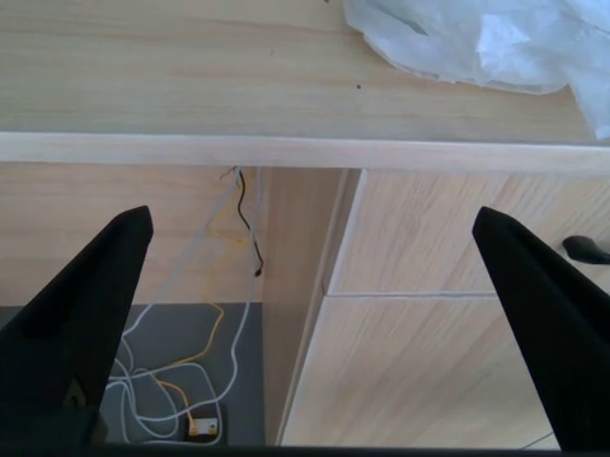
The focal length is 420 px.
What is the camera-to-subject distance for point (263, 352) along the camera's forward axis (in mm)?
1074

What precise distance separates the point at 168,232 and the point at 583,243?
2.712 ft

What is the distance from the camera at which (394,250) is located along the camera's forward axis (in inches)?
11.60

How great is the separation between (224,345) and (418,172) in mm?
971

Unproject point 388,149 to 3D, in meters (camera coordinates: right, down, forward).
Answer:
(0.045, -0.042, 0.225)

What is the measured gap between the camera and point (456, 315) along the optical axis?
1.206 feet

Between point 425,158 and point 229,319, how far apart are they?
1010 millimetres

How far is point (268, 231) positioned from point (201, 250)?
0.222 m

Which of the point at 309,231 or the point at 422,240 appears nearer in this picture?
the point at 422,240

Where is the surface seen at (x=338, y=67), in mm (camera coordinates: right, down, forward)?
(21, -101, 264)

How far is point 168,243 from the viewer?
972mm

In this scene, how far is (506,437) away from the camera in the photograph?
0.686m

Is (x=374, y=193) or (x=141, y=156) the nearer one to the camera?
(x=141, y=156)

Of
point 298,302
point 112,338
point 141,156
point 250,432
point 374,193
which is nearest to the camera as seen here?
point 112,338

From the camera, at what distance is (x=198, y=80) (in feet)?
0.776

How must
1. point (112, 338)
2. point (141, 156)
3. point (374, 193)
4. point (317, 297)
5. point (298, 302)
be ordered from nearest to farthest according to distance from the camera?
point (112, 338), point (141, 156), point (374, 193), point (317, 297), point (298, 302)

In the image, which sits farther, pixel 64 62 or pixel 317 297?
pixel 317 297

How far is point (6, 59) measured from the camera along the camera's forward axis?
0.742 feet

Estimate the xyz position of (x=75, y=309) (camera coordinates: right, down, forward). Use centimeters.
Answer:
(-4.7, 1.7, 8.2)

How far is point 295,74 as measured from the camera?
25.3cm

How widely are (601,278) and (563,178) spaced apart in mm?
138

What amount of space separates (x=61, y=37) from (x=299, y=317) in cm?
32.0

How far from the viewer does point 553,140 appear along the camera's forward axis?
23.9 centimetres
